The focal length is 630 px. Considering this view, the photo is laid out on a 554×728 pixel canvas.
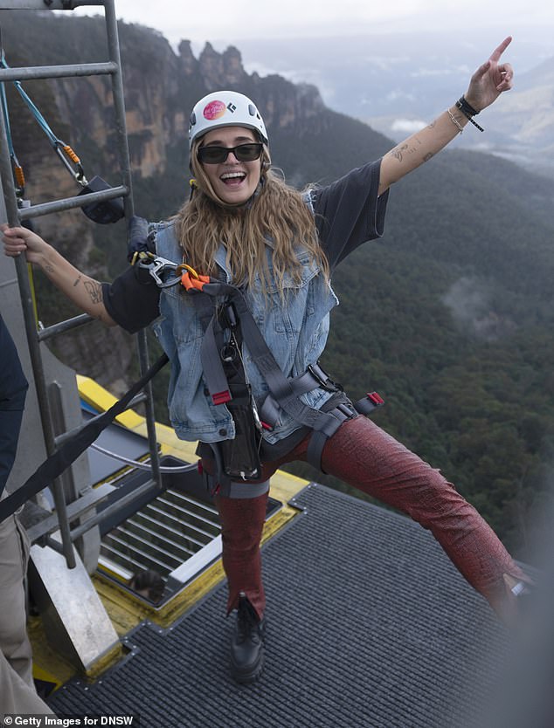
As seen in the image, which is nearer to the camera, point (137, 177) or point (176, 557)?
point (176, 557)

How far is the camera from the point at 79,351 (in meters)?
26.7

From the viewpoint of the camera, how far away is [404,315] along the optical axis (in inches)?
1542

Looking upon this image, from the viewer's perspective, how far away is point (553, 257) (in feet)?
33.7

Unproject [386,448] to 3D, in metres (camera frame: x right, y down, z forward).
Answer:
(0.33, 0.26, 1.91)

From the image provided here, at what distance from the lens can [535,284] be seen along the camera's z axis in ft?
92.4

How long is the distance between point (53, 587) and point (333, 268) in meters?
1.69

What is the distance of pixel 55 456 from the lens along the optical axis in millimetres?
1912

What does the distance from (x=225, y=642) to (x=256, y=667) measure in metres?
0.24

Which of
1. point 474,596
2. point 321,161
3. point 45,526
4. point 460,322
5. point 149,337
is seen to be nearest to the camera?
point 45,526

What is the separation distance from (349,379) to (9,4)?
28903mm

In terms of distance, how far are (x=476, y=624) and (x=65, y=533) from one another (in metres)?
1.82

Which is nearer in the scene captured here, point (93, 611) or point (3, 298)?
point (3, 298)

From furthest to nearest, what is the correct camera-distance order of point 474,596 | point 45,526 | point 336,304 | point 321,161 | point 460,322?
point 321,161 → point 460,322 → point 474,596 → point 45,526 → point 336,304

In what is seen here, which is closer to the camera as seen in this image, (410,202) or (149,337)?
(149,337)

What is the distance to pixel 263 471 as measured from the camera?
2141mm

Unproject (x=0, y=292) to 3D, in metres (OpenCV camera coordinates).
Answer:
(-0.90, -0.23, 2.05)

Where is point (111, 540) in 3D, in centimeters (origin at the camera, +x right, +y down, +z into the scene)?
(-96, 103, 365)

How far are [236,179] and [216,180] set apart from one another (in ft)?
0.20

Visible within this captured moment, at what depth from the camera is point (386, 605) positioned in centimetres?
292

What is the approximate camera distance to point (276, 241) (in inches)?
74.4

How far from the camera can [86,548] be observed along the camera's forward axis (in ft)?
9.36

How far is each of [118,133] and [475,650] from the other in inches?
98.2
